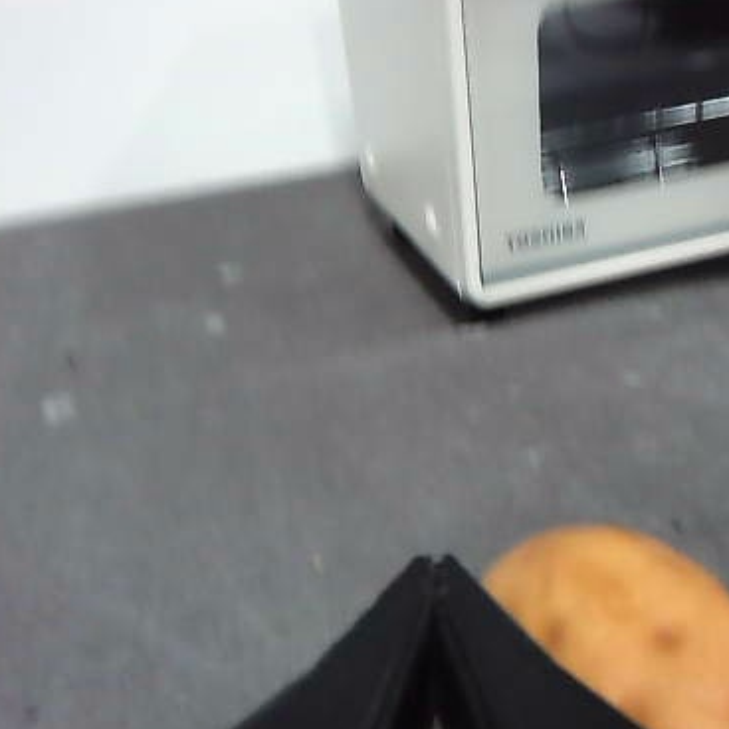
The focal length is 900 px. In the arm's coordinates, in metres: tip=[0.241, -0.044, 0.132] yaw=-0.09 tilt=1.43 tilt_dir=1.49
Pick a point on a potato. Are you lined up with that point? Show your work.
Potato: at (646, 634)
Going straight down, the gripper lands: below the picture
Offset right in the picture ≈ 0.043 m
Offset up in the picture ≈ 0.063 m
Picture right, in the arm's axes = (cos(yaw), sin(yaw)) = (cos(-0.09), sin(-0.09)) = (0.996, -0.090)
Picture up, in the arm's axes = (-sin(yaw), cos(yaw)) = (0.090, 0.996)
Move = offset right × picture right + offset up × picture up = 0.043 × (0.996, -0.090) + 0.063 × (0.090, 0.996) = (0.048, 0.059) m
New position = tip + move = (0.241, -0.044) + (0.048, 0.059) = (0.289, 0.015) m
Distance to move = √(0.048² + 0.059²) = 0.076 m
Lined up (within 0.02 m)? 0.076 ≥ 0.02, so no
